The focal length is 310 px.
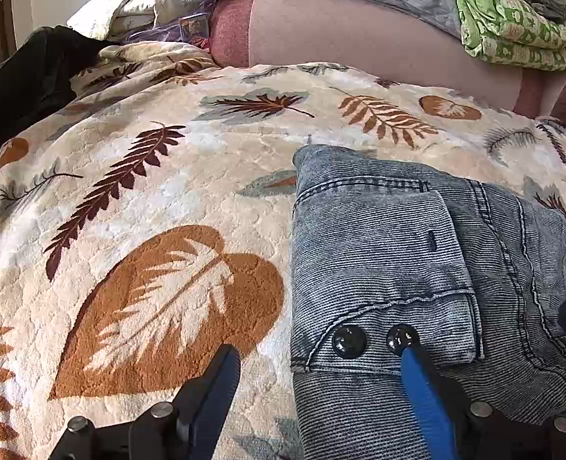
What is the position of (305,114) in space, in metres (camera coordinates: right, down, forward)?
(0.025, -0.143, 0.360)

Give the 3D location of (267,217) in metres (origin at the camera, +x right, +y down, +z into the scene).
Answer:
(-0.012, -0.010, 0.226)

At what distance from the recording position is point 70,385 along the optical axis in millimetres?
124

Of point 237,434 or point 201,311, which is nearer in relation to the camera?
point 237,434

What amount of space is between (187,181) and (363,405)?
22.4 centimetres

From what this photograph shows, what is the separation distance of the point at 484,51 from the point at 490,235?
54.2cm

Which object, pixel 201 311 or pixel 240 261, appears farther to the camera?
pixel 240 261

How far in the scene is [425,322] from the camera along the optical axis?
0.112 meters

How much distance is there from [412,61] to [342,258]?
585 millimetres

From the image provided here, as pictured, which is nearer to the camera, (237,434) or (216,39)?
(237,434)

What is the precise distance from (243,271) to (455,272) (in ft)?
0.402

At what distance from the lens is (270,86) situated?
437 mm

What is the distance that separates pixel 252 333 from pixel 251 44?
23.20 inches

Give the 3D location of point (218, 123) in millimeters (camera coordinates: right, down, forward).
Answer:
(-75, -123, 333)

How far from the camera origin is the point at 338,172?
185 millimetres

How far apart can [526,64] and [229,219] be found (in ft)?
2.265

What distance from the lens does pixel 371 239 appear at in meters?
0.145

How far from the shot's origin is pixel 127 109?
36.0 cm

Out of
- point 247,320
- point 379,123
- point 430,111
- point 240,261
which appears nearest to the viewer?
point 247,320

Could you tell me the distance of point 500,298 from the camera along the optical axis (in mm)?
119

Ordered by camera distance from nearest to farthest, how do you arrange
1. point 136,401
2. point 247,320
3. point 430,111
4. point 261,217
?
point 136,401
point 247,320
point 261,217
point 430,111

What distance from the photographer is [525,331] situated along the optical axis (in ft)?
0.362

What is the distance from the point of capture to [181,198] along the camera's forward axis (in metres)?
0.240
